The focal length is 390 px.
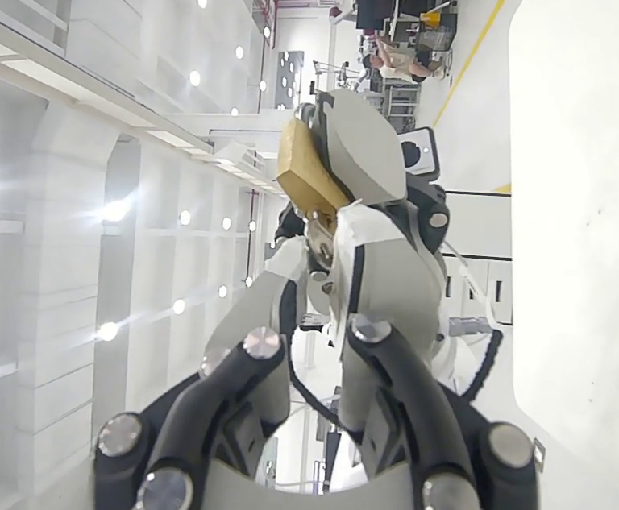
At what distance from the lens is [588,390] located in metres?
0.402

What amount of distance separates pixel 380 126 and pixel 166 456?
0.149 m

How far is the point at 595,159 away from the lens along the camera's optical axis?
389mm

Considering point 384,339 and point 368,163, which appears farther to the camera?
point 368,163

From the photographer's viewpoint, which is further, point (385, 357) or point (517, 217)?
point (517, 217)

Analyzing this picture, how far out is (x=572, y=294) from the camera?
0.437m

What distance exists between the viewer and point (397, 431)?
7.5 cm

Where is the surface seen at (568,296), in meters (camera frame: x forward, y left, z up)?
(0.444, -0.286, -0.043)

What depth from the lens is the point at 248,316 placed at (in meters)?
0.099

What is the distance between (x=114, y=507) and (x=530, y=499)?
0.067m

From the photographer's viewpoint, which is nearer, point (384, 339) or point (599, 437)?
point (384, 339)

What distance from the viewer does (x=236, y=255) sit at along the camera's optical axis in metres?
6.401

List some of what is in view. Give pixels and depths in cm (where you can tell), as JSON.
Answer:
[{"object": "padlock", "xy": [301, 174], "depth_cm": 14.2}, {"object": "small silver key", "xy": [325, 230]}]

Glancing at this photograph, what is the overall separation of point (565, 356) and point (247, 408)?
18.97 inches

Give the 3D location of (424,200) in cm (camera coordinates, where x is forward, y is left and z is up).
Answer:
(18.7, -5.4, 2.8)

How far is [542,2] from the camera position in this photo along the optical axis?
0.488m

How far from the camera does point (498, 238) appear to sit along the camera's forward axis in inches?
68.21
